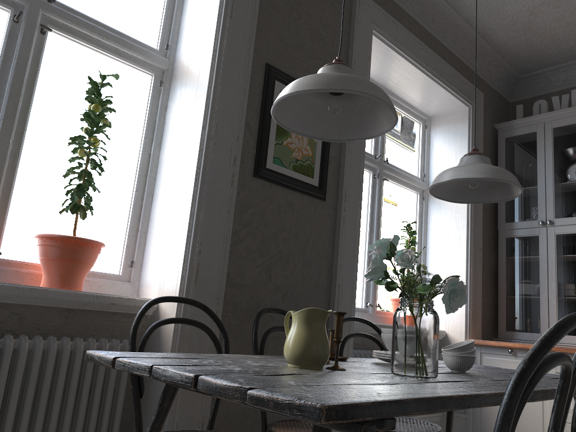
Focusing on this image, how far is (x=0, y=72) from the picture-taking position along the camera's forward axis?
2.05 m

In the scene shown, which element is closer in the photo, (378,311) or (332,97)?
(332,97)

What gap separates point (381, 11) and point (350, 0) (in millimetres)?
292

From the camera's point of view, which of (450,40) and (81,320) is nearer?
(81,320)

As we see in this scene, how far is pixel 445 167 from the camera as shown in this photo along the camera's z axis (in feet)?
14.0

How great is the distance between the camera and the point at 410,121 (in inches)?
433

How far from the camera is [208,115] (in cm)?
228

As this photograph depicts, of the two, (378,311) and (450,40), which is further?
(450,40)

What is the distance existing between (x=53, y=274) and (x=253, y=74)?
1.32m

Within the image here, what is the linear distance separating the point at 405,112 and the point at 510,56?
42.6 inches

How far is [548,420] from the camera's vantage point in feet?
10.8

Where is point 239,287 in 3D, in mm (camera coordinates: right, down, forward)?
(-329, 333, 2334)

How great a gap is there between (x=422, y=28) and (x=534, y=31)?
977 millimetres

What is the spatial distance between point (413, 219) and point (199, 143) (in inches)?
350

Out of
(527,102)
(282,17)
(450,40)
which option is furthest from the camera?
(527,102)

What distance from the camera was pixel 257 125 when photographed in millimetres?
2511

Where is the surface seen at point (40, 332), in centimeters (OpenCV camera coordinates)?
(-103, 45, 191)

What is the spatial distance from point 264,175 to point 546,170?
8.86ft

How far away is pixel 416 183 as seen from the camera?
13.8ft

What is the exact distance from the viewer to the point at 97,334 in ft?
6.76

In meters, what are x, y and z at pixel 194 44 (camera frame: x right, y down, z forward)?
(-0.57, -0.86, 2.49)

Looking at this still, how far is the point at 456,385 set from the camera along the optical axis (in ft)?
4.29

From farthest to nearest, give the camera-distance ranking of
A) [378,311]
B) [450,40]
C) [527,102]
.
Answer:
[527,102], [450,40], [378,311]
